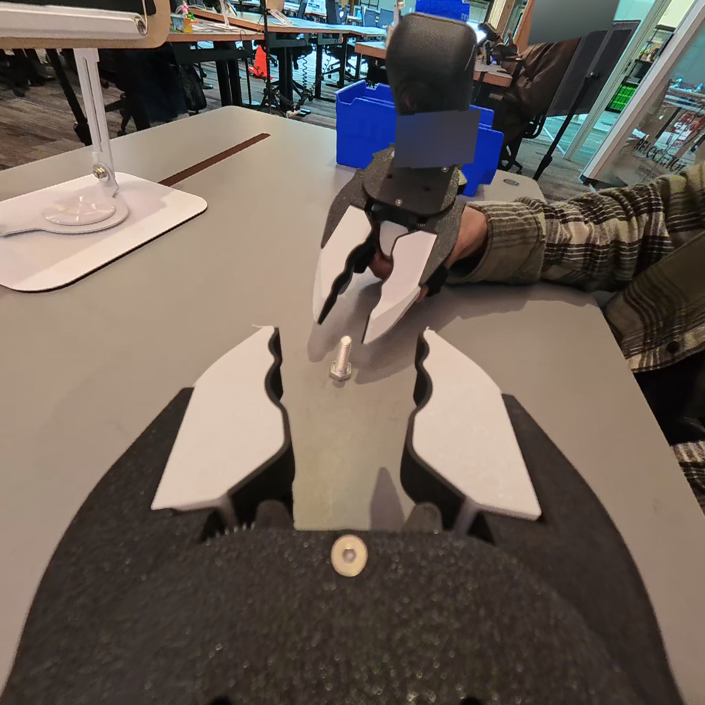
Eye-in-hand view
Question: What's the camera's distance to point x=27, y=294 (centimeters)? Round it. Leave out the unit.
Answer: 25

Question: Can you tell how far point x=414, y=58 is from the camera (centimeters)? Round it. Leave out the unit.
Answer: 15

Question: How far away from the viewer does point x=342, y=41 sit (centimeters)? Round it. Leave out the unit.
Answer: 409

